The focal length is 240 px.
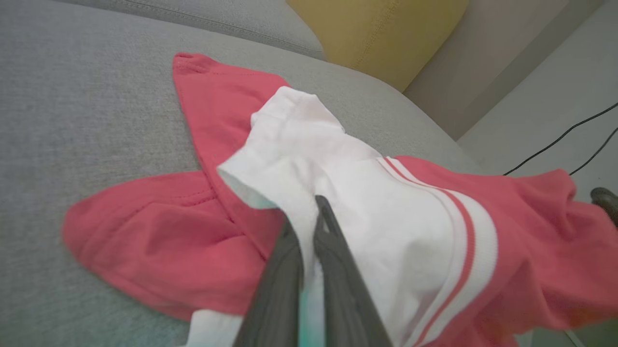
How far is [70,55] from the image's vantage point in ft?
0.447

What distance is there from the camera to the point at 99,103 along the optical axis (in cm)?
12.4

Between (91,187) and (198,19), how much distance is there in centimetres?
42.8

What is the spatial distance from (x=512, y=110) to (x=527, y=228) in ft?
2.760

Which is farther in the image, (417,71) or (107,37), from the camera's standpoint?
(417,71)

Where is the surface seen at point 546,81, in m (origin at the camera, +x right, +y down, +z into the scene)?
(0.689, -0.302, 0.651)

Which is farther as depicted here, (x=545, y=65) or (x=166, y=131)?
(x=545, y=65)

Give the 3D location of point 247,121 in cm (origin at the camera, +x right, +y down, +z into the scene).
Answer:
(-3.8, -3.9, 14.8)

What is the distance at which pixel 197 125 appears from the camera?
0.140 m

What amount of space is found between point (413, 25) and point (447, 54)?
171mm

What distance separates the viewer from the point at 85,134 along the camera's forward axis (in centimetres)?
11.0

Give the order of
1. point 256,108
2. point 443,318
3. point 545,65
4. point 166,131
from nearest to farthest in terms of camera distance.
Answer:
point 443,318 < point 166,131 < point 256,108 < point 545,65

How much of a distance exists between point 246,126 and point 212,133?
0.020m

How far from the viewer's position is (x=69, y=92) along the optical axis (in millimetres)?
119

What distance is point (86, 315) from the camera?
0.246 ft

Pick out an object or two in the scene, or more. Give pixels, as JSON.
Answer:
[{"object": "garment", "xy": [386, 217]}]

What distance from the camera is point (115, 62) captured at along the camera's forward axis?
15.0cm

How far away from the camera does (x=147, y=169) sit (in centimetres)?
11.5
